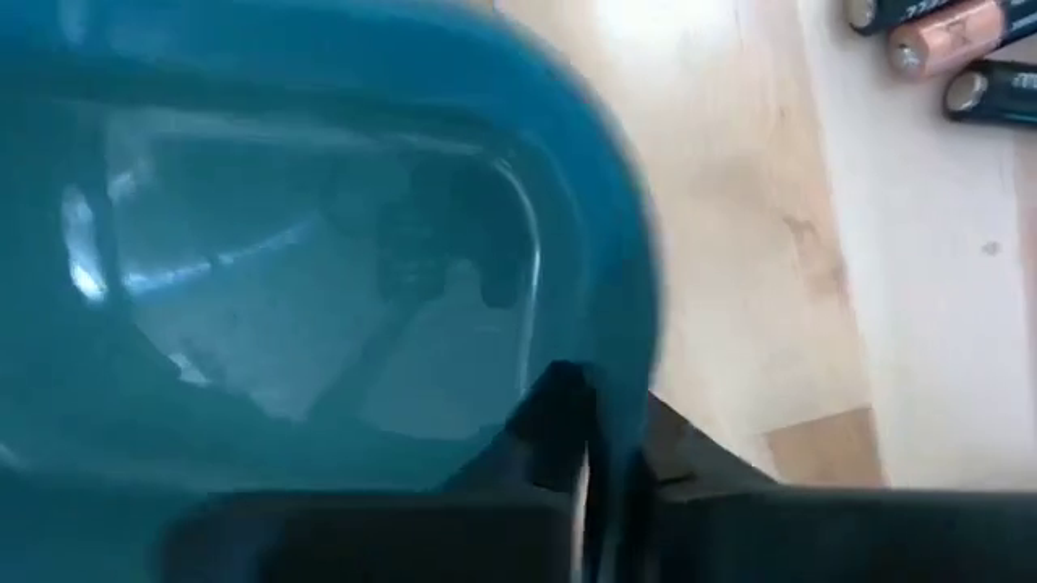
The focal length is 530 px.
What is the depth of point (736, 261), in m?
0.14
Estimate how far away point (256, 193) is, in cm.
13.6
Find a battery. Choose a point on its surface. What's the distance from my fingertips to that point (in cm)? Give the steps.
Where the fingertips would meet: pixel (578, 387), depth ≈ 10.9 cm
Battery: pixel (992, 91), depth ≈ 12.2 cm
Forward = object depth − fingertip depth = 12.2 − 10.9 = 1.3 cm
Right of the fingertips ≈ 9.9 cm
Down from the fingertips ≈ -6.7 cm
Straight-line distance = √(forward² + right² + down²) = √(1.3² + 9.9² + (-6.7)²) = 12.0 cm
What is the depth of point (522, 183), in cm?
13.7
